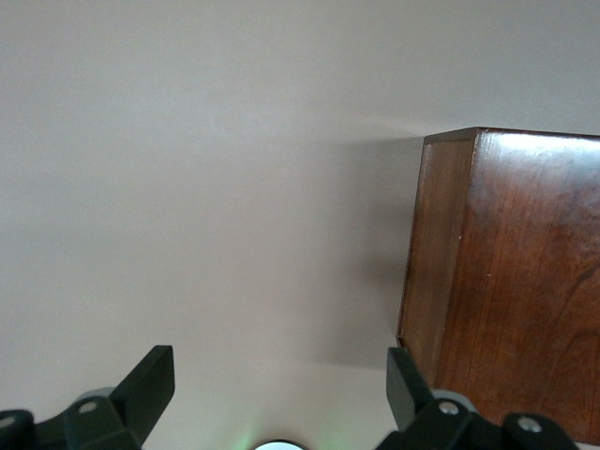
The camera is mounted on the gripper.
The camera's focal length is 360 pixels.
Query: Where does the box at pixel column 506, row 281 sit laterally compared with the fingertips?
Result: right 22.8 centimeters
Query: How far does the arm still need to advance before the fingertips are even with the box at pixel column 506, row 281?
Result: ~22.1 centimeters
